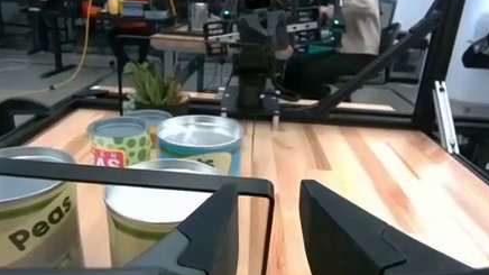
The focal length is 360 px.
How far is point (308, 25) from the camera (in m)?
0.583
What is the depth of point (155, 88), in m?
0.618
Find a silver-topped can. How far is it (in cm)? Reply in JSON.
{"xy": [10, 218], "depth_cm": 17.5}
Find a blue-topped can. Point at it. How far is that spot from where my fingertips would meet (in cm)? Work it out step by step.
Where the fingertips would meet: pixel (268, 197), depth ≈ 11.0 cm
Blue-topped can: pixel (200, 137), depth ≈ 27.3 cm
Ahead = object depth − fingertip depth = 27.3 − 11.0 = 16.3 cm
Right of the fingertips ≈ -3.6 cm
Down from the fingertips ≈ -1.7 cm
Total distance = √(ahead² + right² + down²) = √(16.3² + (-3.6)² + (-1.7)²) = 16.8 cm
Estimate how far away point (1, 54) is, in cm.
484.3
